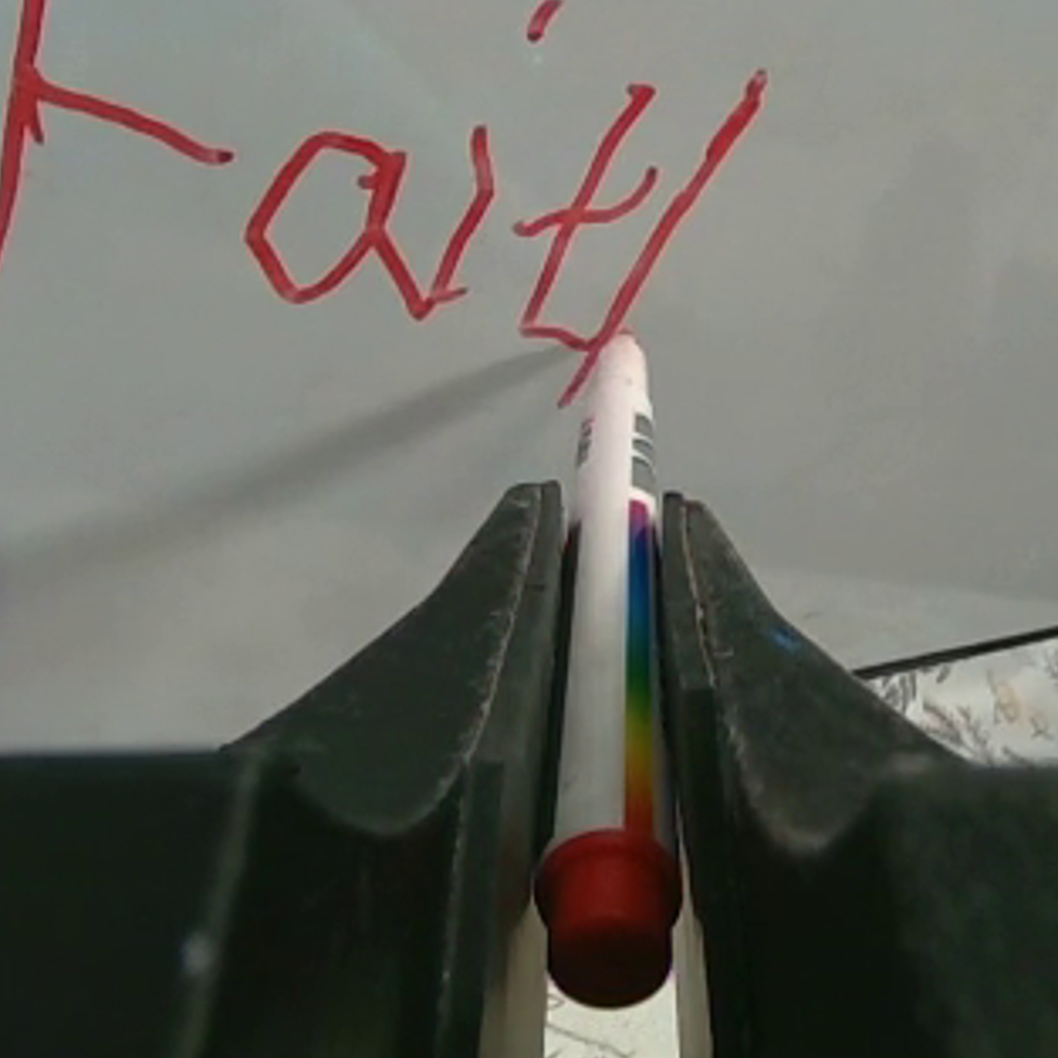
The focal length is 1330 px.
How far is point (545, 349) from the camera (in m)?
0.215
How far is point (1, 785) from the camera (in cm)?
3.4
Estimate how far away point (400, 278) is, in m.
0.189
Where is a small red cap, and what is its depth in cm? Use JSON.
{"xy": [610, 883], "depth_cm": 8.8}
